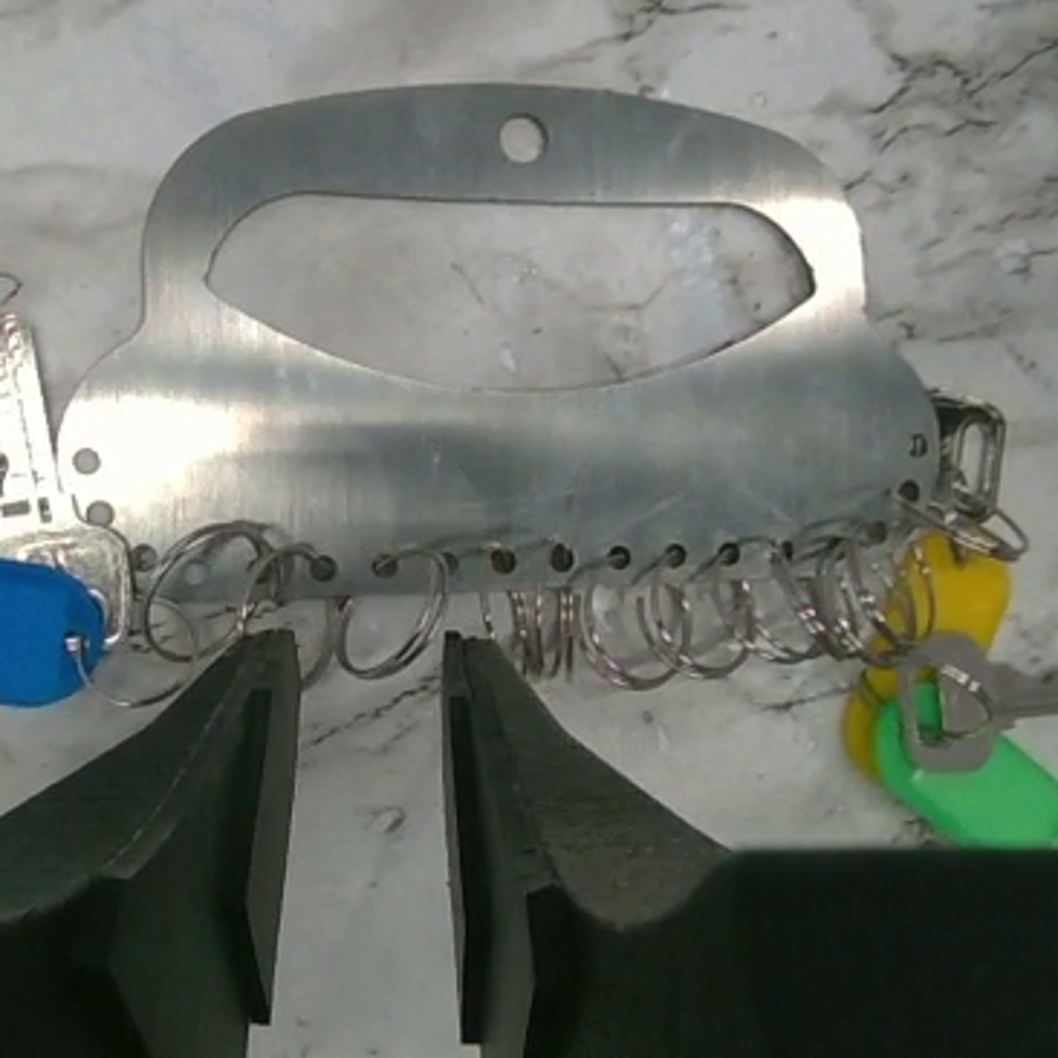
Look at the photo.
Give me the range from the camera to the yellow key at pixel (966,585).
A) 13.2 centimetres B) 32.2 centimetres C) 20.6 centimetres D) 8.4 centimetres
C
Give me the range from the camera to the green key at pixel (1004,802).
A) 20.4 centimetres B) 9.5 centimetres
A
Give me the range from the camera to the grey plate at pixel (215,417).
A) 38.9 centimetres B) 26.5 centimetres C) 12.4 centimetres D) 18.1 centimetres
D
What would the grey plate at pixel (215,417) measure tip to tip?
A) 3.0 centimetres B) 13.1 centimetres C) 6.2 centimetres
B
